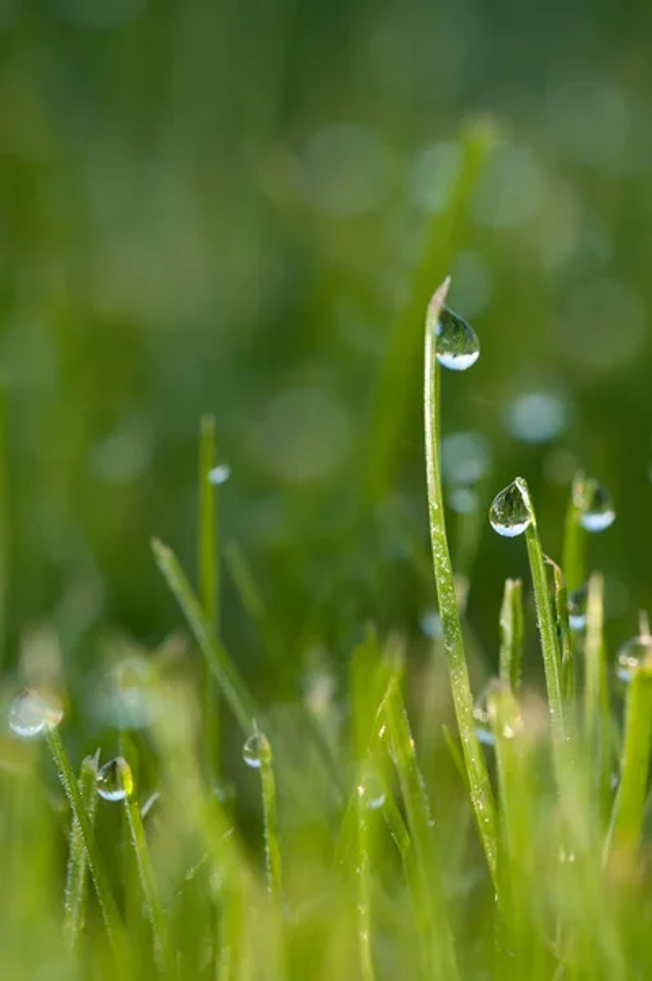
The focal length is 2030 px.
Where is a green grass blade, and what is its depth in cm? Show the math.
Location: (450, 600)
Edge pixels: (440, 286), (494, 875)
Apparent size = sqrt((494 - 440)^2 + (875 - 286)^2) = 591 px
True size: about 2.4 cm
Depth = focal length * true size / apparent size = 2030 * 2.4 / 591 = 8.2 cm
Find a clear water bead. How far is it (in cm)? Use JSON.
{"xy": [456, 342], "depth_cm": 9.2}
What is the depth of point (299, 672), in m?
0.110
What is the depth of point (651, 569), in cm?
12.2
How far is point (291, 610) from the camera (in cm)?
12.3
